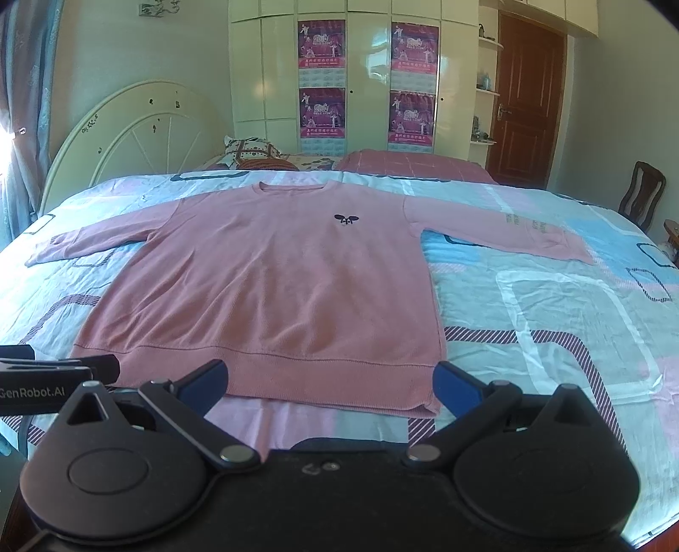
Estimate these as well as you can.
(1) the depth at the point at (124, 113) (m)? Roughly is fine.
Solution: roughly 1.13m
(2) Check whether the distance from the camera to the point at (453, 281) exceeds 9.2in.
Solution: yes
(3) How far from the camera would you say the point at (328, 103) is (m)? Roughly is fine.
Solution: roughly 2.34m
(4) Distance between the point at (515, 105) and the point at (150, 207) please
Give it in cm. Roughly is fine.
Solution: roughly 343cm
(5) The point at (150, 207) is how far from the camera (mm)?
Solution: roughly 669mm
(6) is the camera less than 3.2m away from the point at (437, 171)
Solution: yes
